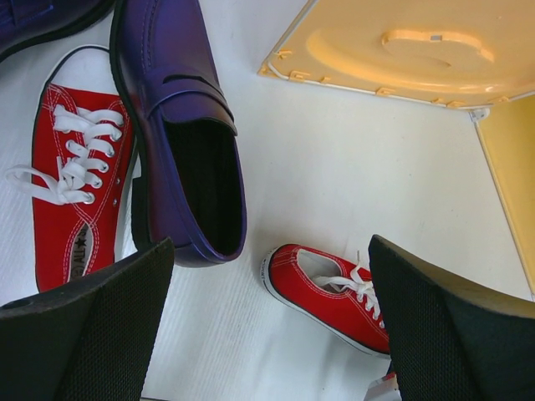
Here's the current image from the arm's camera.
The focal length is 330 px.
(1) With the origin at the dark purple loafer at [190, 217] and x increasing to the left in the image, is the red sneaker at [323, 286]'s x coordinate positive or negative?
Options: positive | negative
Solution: negative
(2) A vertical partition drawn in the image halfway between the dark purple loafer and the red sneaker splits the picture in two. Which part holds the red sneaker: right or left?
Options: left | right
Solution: right
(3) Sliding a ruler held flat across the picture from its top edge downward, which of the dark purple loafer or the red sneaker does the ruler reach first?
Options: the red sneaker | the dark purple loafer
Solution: the dark purple loafer
